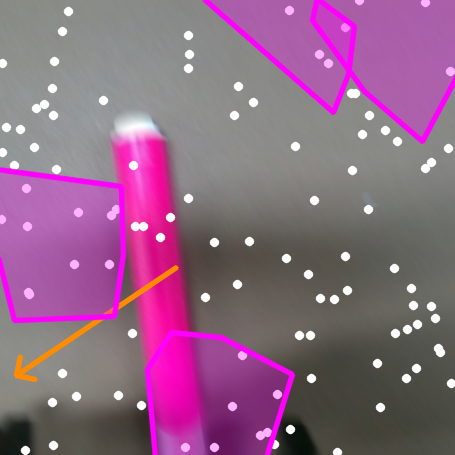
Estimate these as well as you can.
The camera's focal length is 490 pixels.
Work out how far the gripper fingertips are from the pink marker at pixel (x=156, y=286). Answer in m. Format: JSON {"answer_m": 0.057}
